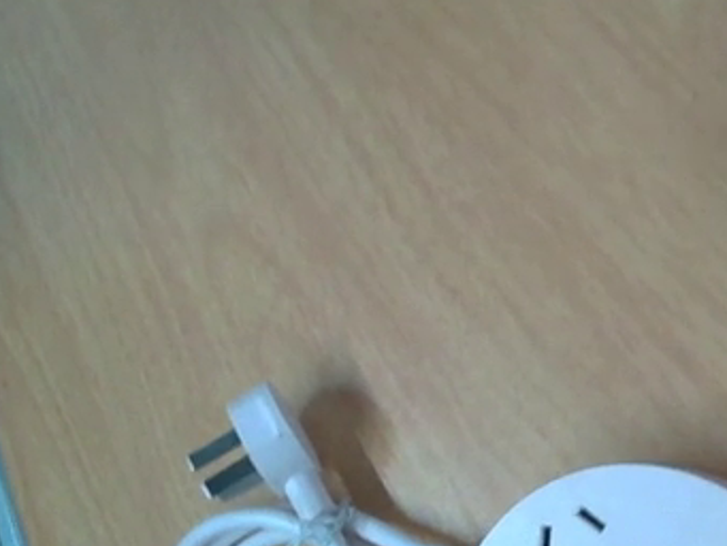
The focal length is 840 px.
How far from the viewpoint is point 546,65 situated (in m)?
0.279

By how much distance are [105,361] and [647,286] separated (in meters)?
0.230

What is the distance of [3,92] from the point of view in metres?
0.463

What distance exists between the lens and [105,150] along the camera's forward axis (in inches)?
15.81

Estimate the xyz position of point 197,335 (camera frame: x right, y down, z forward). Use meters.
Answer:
(-0.064, 0.025, 0.338)

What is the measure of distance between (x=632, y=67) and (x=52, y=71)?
30.3 centimetres

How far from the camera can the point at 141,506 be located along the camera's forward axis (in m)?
0.332

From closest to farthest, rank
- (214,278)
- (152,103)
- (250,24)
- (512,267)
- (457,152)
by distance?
(512,267)
(457,152)
(214,278)
(250,24)
(152,103)

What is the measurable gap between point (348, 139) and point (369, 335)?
0.077 m

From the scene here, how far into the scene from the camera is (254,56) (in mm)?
361

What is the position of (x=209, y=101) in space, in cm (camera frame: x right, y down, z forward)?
(-6.4, -7.3, 36.9)

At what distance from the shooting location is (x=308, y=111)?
33.6cm

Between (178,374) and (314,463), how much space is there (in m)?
0.093

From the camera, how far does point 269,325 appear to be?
1.045ft

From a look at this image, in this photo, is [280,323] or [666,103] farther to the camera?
[280,323]

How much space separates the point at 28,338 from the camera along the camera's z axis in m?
0.398

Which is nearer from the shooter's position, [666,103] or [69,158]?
[666,103]

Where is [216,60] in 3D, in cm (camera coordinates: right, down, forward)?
(-6.2, -9.1, 37.4)

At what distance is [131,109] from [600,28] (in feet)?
0.732

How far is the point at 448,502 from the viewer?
0.258 meters

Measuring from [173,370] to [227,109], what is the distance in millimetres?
110

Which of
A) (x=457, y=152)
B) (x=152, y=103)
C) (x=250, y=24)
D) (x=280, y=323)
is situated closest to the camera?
(x=457, y=152)

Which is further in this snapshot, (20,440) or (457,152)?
(20,440)
